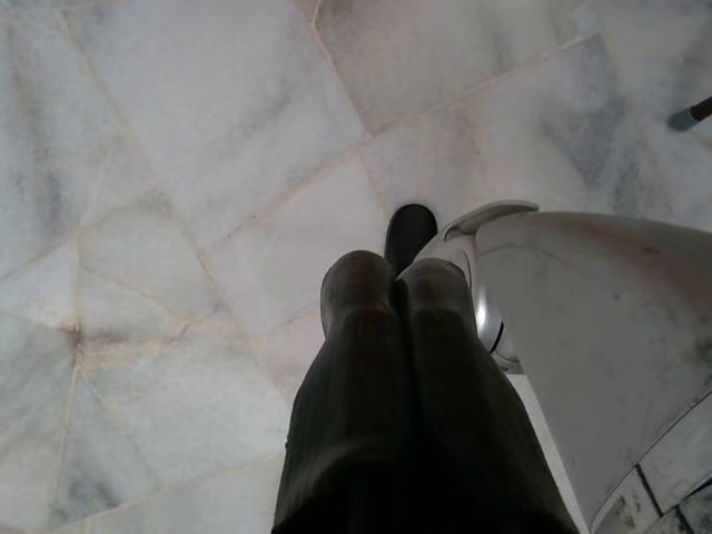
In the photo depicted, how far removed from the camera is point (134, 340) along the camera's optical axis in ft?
2.112

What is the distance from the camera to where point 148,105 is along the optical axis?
2.001ft

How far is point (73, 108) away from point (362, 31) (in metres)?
0.404

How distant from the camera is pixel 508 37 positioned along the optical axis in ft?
1.943

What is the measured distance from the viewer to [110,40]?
1.979 feet

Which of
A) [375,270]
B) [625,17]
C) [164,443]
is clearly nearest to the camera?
[375,270]

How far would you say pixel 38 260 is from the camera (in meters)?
0.637

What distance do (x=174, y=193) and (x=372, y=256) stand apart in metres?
0.594

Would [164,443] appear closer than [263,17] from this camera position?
No

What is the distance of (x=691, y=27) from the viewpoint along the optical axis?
59.0cm

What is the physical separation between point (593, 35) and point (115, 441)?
2.861 feet

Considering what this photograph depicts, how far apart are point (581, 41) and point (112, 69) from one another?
62.5cm

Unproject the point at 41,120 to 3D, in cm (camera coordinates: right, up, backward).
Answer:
(-43.5, 19.8, -61.6)

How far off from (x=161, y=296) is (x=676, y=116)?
744 millimetres

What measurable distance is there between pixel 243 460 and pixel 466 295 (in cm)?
66.2

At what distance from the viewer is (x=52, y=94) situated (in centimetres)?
61.2

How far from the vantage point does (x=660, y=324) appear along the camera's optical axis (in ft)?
0.379

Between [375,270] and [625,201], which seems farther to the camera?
[625,201]

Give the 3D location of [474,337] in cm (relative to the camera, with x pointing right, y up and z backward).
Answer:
(1.8, -1.1, -7.1)

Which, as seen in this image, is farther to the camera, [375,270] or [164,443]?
[164,443]

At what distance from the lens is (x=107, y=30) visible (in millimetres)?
602

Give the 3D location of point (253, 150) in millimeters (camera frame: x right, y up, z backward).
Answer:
(-144, 155, -612)

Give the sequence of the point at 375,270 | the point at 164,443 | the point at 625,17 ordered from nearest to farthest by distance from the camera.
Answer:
the point at 375,270
the point at 625,17
the point at 164,443
